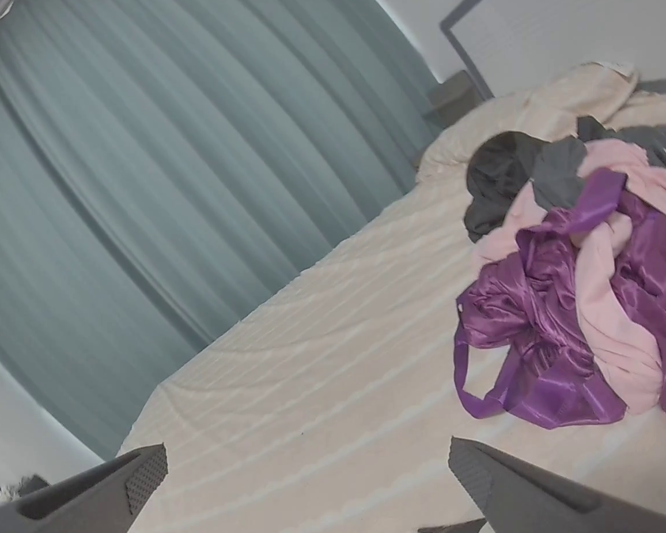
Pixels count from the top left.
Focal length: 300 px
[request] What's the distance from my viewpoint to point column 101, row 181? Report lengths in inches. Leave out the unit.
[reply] 47.5
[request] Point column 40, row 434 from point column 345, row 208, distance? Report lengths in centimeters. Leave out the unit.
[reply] 257.3
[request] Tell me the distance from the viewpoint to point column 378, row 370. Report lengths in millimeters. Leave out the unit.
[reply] 402
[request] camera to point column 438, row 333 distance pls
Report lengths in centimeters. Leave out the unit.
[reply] 38.8
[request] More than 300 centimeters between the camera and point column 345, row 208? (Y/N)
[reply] N
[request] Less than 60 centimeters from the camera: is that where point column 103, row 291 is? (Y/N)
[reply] N
